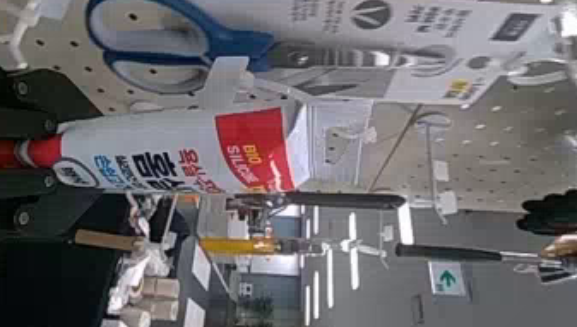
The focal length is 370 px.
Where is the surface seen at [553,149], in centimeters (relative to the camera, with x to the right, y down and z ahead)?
(28.2, -1.5, 41.5)

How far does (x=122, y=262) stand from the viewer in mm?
1278

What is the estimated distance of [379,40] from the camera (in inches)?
6.93

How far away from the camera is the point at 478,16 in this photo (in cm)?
16.1

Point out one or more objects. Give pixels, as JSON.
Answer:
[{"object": "tube", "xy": [180, 151]}]

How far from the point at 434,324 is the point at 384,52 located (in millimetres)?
3232

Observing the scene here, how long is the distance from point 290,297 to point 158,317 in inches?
150.79

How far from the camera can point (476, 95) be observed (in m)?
0.21

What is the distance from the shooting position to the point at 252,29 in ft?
0.57

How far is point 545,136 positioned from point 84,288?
128.2 centimetres

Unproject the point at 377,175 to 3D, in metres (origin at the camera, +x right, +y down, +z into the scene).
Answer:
(0.111, 0.015, 0.480)

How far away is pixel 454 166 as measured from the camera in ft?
1.49

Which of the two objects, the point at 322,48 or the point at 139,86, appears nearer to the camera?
the point at 322,48

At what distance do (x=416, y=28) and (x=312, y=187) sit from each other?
14.07 inches

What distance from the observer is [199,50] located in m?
0.17

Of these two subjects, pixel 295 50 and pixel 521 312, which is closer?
pixel 295 50

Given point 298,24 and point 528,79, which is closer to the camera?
point 298,24

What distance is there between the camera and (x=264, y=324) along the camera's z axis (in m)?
4.94
